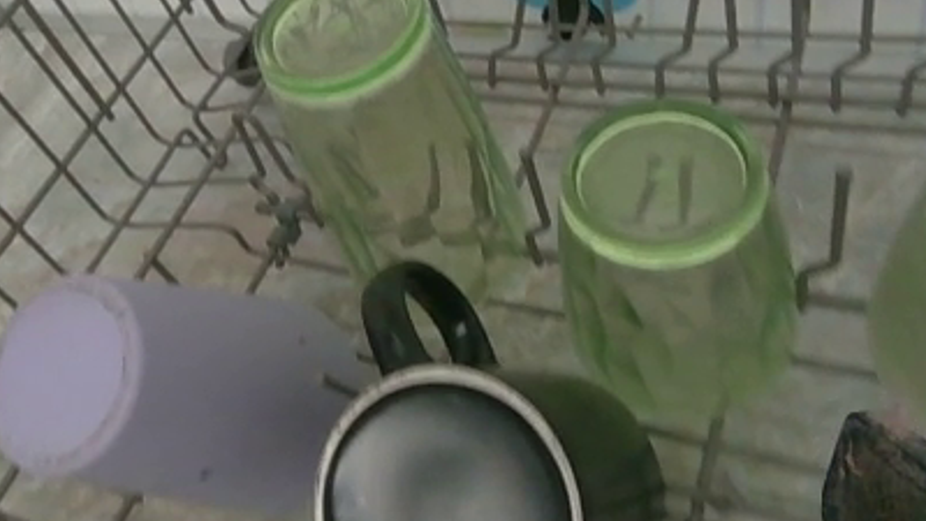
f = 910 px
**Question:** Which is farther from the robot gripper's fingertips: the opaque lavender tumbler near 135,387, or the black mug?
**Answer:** the opaque lavender tumbler

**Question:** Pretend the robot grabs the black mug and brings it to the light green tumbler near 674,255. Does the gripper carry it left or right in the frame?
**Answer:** right

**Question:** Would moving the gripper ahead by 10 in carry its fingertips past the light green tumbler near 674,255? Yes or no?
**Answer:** yes

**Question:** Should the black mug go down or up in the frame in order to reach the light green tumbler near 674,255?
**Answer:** up

